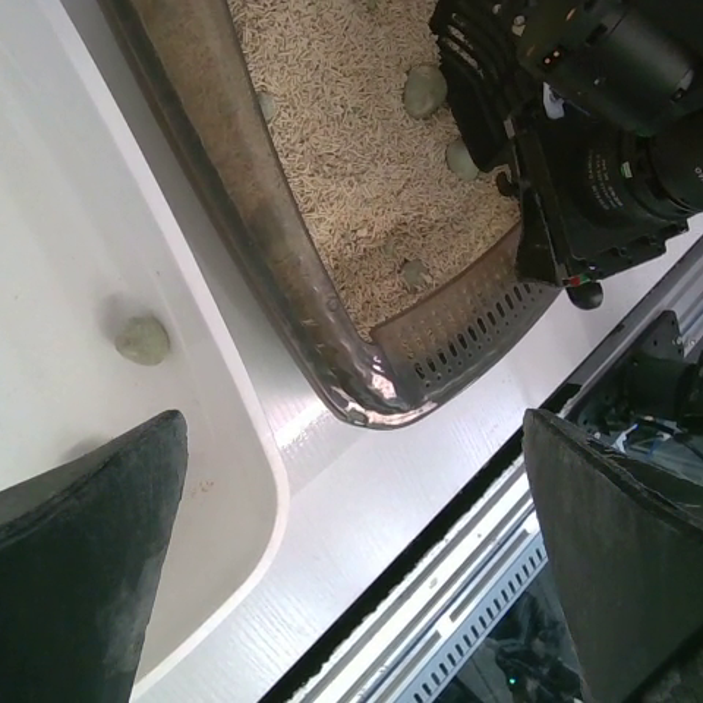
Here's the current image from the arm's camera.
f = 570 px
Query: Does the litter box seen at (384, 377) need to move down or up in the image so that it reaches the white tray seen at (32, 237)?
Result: up
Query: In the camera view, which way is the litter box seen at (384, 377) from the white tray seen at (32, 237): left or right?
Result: right
